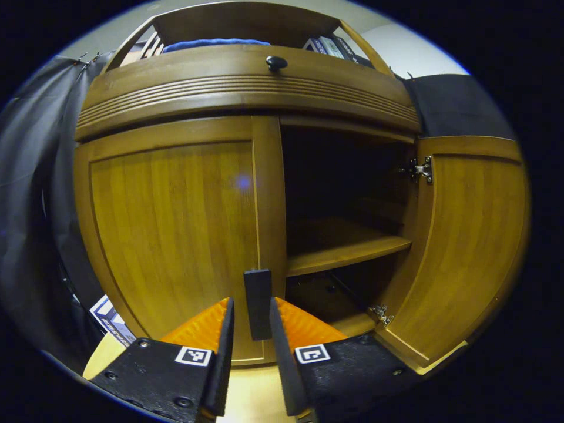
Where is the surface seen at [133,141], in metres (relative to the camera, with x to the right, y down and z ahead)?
(-0.153, -0.087, 0.140)

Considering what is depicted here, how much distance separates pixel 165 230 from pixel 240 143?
0.13 m

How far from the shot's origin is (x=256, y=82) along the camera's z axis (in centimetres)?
16.3

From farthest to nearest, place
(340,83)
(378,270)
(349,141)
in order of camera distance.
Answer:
1. (378,270)
2. (349,141)
3. (340,83)

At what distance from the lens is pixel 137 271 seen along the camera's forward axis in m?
0.17

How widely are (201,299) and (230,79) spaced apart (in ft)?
1.02

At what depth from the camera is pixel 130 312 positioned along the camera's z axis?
6.92 inches

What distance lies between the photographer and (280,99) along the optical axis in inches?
6.81

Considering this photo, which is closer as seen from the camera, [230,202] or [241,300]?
[230,202]

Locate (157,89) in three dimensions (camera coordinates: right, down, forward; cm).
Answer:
(-13.2, -16.1, 13.3)

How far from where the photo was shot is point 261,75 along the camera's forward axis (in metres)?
0.16

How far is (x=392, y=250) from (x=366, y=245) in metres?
0.05

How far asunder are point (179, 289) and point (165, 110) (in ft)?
0.80

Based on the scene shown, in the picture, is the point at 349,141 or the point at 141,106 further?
the point at 349,141

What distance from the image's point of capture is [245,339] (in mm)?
244

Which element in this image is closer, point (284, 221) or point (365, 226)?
point (284, 221)

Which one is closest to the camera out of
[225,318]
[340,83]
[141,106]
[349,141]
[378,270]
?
[225,318]

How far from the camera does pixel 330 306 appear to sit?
467 mm

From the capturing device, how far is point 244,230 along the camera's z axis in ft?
0.66

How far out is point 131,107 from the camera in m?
0.13

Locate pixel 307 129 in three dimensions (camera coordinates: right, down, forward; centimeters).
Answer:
(3.5, -11.5, 21.3)

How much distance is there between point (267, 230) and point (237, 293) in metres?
0.10

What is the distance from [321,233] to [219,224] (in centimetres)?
24.6
